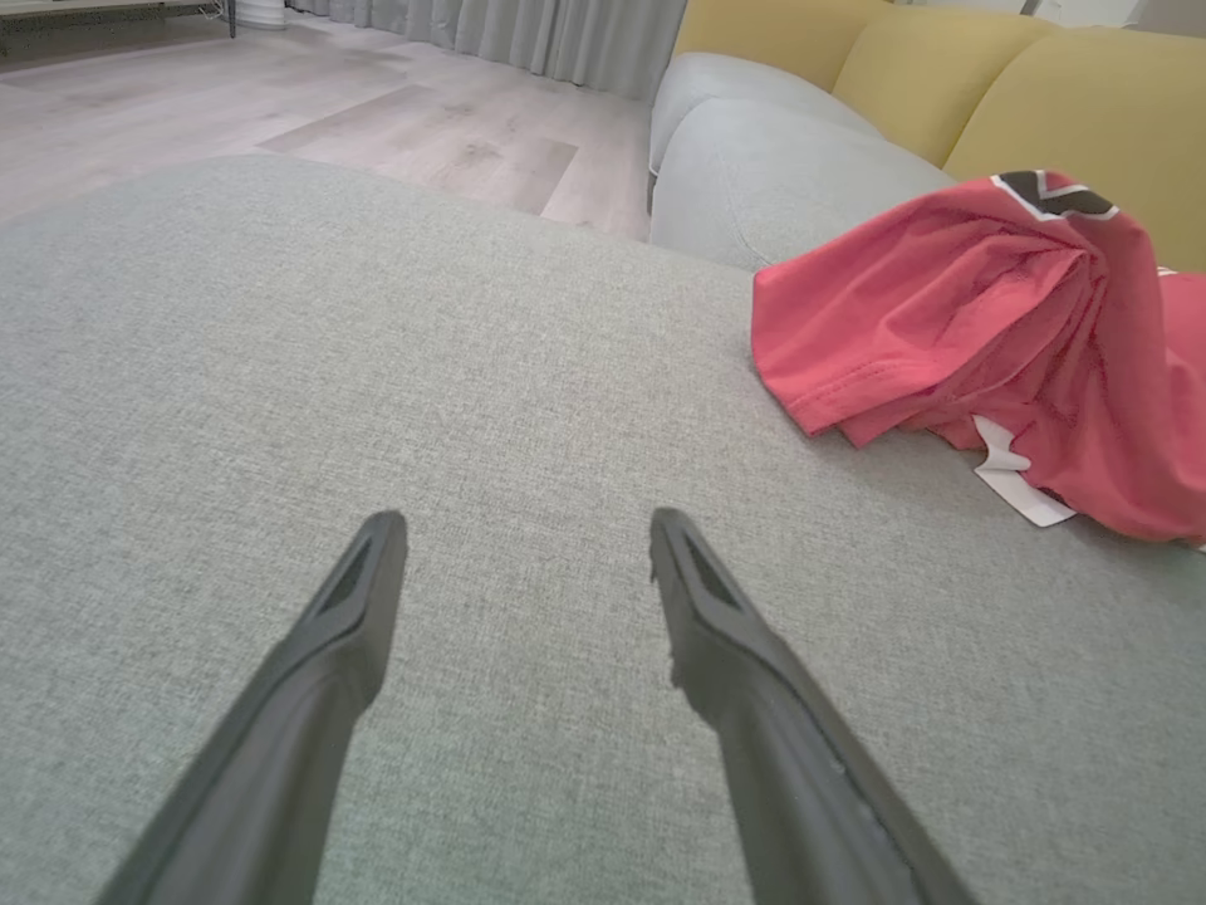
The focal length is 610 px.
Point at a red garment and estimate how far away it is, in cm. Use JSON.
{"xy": [991, 309], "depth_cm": 22.5}
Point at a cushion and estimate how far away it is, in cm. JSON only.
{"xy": [779, 177], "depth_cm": 75.9}
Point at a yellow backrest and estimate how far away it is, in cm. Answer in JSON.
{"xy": [1181, 121], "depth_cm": 77.1}
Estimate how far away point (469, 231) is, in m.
0.360
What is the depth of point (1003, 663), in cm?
18.8
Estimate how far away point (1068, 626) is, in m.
0.203
